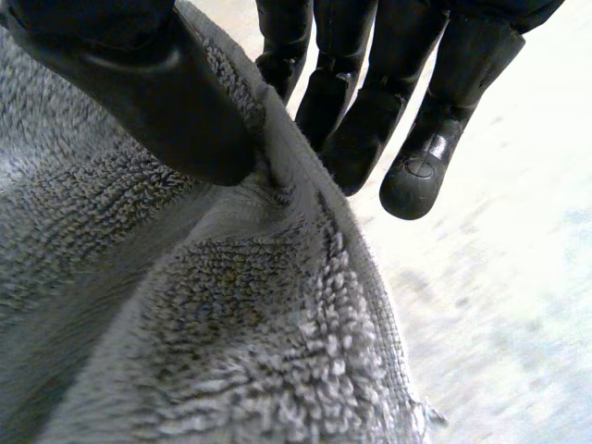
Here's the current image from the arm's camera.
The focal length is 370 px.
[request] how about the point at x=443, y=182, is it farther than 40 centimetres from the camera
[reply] yes
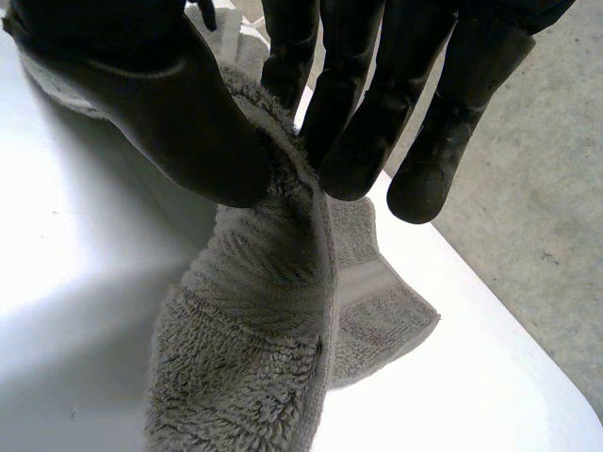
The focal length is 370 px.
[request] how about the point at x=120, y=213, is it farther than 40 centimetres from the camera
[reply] no
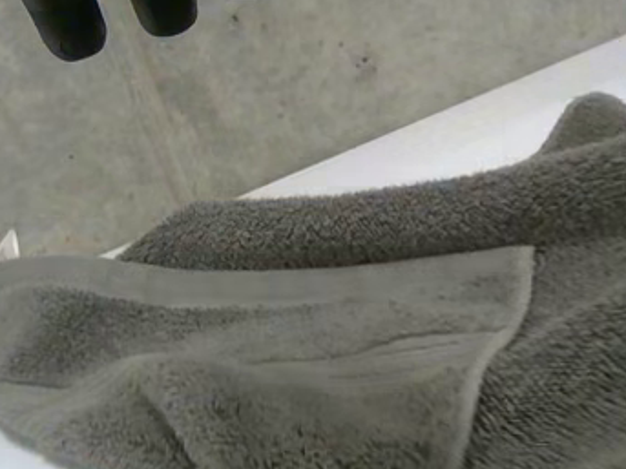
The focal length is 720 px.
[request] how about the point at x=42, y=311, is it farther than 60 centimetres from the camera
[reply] no
